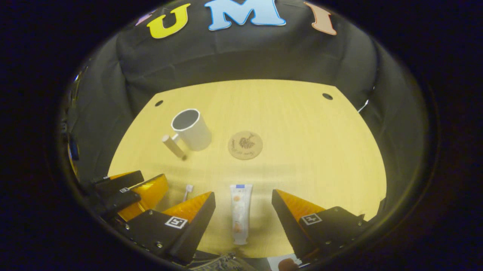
### To grasp the coaster @ (245, 145), what opening width is needed? In centimetres, please. Tell me briefly.
Roughly 9.4 centimeters.

### For this image, determine the depth of the white toothbrush @ (188, 185). In centimetres, please. Tell me briefly.
26.8 centimeters from the camera.

### Between the toothpaste @ (240, 189) and the coaster @ (245, 145), which is further from where the shot was taken? Tell me briefly.
Probably the coaster.

### How far is the white toothbrush @ (188, 185) away from the coaster @ (245, 145)? In centimetres, please. Tell me briefly.
Around 19.5 centimeters, point to point.

